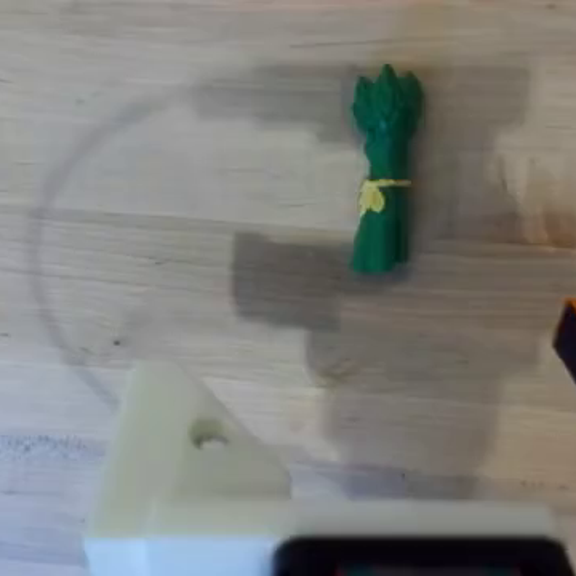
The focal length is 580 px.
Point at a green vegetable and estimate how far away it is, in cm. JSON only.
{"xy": [383, 173], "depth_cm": 28.7}
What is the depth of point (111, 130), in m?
0.313
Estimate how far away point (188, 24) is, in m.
0.299
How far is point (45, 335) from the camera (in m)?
0.342
